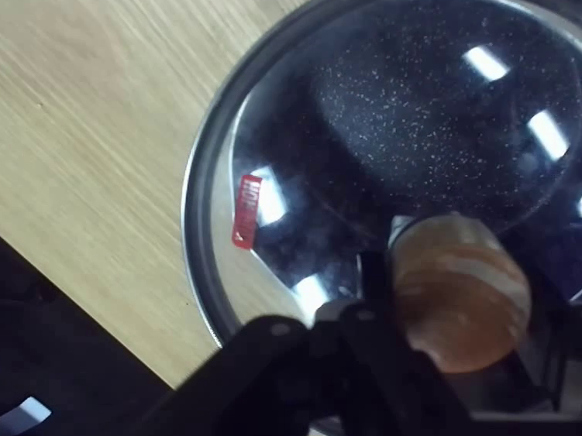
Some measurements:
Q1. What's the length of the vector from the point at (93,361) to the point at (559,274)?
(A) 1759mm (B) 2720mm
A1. (A)

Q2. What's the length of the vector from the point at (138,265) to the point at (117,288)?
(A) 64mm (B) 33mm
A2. (B)

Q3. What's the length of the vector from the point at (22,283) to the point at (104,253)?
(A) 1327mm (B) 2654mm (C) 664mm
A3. (A)

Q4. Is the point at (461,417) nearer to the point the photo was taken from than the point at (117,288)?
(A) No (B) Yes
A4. (B)

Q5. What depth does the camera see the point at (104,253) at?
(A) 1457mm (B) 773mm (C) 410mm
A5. (C)

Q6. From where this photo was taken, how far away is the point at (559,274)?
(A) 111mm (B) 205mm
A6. (B)

